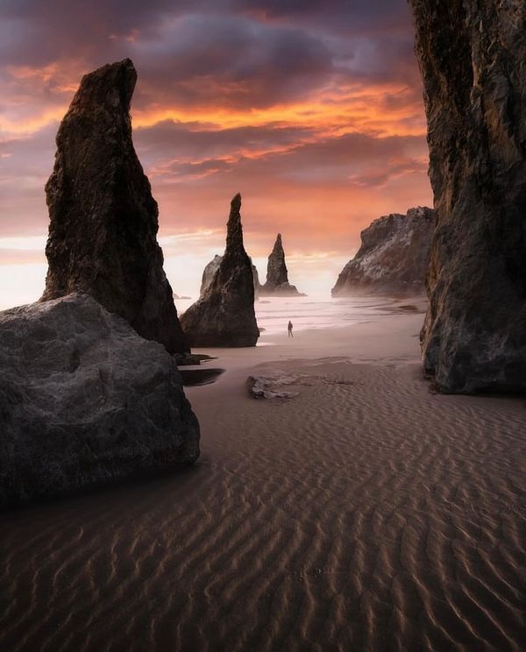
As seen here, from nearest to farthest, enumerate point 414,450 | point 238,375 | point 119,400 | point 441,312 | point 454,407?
point 119,400
point 414,450
point 454,407
point 441,312
point 238,375

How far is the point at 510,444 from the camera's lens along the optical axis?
8312 millimetres

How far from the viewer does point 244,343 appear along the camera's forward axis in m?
25.7

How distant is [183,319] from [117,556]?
2216 cm

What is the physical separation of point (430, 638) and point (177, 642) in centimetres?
194

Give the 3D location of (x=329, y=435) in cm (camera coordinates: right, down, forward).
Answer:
(127, 210, 913)

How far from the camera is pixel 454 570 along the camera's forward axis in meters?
4.55

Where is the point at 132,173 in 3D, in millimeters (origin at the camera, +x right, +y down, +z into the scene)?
(-4803, -5644, 17625)

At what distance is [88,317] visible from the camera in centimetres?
743

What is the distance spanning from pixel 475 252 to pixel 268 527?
957cm

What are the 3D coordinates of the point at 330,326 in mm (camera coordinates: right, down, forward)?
(5324, 34, 37438)

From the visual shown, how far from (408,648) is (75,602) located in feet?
9.02

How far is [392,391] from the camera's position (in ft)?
42.3

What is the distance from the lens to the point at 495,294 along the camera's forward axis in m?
11.8

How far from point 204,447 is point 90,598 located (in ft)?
14.1

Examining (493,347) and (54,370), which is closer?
(54,370)

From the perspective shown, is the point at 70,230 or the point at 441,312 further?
the point at 70,230

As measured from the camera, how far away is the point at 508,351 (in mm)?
11445

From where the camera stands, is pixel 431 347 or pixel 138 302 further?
pixel 138 302

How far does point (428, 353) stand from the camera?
13.7 meters

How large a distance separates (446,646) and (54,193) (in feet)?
57.2

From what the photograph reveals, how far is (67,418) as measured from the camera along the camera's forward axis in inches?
239

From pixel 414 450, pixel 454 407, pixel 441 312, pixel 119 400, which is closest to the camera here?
pixel 119 400
